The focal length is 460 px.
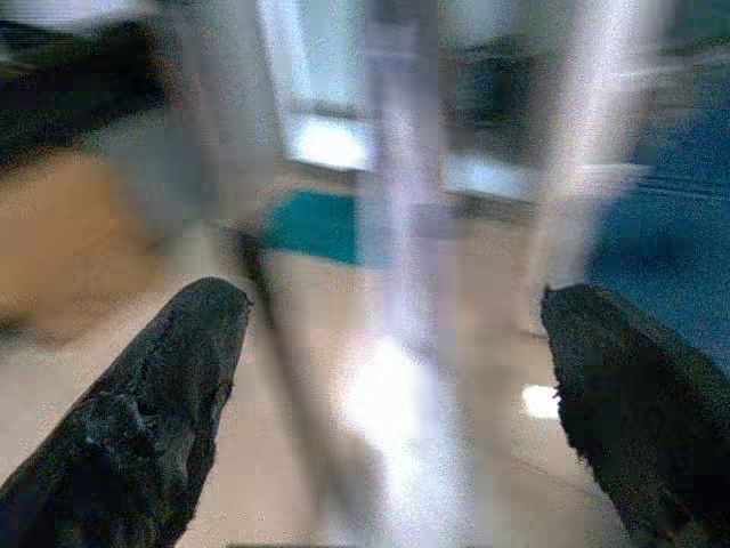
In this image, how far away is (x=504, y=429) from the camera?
36.73 inches

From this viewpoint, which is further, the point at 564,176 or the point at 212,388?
the point at 564,176

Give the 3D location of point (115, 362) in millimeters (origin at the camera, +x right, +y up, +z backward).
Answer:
(-36, -13, -66)

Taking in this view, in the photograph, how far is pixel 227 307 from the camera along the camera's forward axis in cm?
8.7

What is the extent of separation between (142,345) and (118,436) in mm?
13

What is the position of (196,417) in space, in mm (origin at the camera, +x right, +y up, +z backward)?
(-26, -23, -72)

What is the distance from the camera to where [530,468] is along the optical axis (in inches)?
34.52

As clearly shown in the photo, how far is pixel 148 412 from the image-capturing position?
0.206ft

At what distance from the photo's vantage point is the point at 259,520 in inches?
32.91

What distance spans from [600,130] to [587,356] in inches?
36.04

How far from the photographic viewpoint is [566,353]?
0.306 feet

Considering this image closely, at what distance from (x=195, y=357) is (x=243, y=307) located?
22 mm

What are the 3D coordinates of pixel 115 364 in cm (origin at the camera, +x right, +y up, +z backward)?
(-3.5, -1.3, -6.5)

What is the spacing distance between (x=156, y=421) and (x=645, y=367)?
7.3 cm

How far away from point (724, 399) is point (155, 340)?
0.081 m

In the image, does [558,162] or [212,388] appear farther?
[558,162]

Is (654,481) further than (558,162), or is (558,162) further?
(558,162)

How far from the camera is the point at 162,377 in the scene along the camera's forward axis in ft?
0.217

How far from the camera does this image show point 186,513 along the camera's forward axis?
0.230ft

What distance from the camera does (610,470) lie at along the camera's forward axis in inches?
3.05
